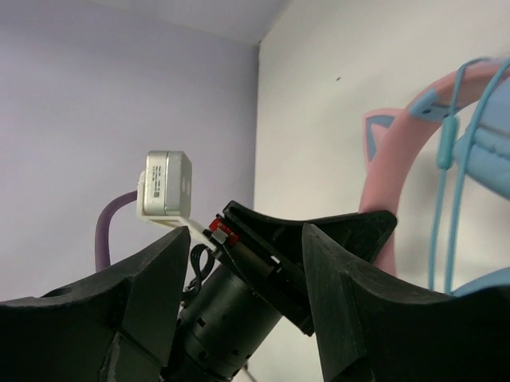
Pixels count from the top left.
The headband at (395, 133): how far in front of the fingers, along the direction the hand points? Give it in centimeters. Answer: 7.9 centimeters
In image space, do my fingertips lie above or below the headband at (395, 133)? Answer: Below
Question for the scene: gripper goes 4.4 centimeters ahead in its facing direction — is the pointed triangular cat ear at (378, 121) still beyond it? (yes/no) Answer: Yes
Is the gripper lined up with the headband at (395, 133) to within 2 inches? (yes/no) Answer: No
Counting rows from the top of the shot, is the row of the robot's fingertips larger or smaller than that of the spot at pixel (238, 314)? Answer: Smaller
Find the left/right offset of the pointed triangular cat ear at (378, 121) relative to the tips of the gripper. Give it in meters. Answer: Right: 0.093 meters
